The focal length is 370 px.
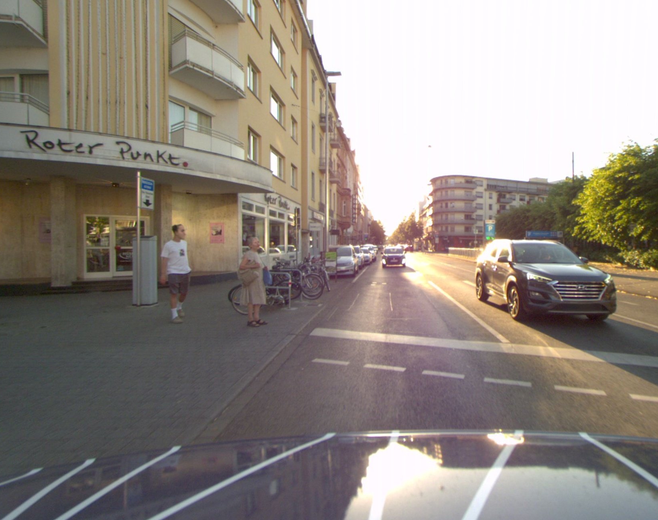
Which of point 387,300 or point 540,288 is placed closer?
point 540,288

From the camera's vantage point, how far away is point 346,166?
5477cm

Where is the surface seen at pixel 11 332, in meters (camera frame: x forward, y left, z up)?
(7.83, 5.53, -1.28)

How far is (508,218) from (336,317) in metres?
51.6

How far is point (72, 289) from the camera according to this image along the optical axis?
12718 millimetres

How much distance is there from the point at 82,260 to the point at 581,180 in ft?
120

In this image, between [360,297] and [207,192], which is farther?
[207,192]

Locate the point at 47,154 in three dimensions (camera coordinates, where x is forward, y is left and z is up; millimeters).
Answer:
(10561, 6792, 2666)

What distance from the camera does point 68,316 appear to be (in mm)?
9444

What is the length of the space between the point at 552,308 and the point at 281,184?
1758 centimetres

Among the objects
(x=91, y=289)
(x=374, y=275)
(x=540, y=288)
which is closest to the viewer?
(x=540, y=288)

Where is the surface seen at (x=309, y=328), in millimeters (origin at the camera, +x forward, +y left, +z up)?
(7500, 279, -1350)

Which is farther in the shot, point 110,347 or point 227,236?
point 227,236

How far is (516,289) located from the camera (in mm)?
6645

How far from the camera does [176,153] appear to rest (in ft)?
39.6

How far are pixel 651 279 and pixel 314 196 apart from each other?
2415 cm

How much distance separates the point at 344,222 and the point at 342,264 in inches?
1265

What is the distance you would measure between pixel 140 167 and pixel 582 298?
455 inches

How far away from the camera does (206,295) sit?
12.2m

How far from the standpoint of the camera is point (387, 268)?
2551 centimetres

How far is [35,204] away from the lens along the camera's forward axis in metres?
14.0

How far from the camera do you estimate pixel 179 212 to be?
15696mm

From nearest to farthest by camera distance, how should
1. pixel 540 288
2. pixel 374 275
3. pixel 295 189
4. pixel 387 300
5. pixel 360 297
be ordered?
pixel 540 288 < pixel 387 300 < pixel 360 297 < pixel 374 275 < pixel 295 189
